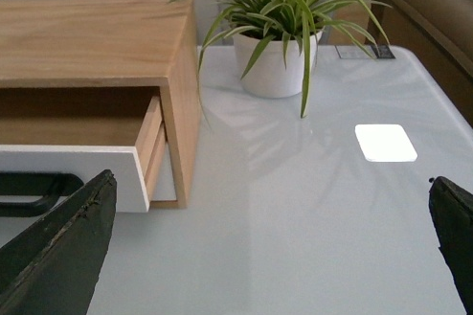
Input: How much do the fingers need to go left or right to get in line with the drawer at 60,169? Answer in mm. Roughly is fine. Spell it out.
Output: Left: one hundred sixty-nine millimetres.
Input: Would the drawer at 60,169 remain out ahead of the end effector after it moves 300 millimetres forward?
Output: No.
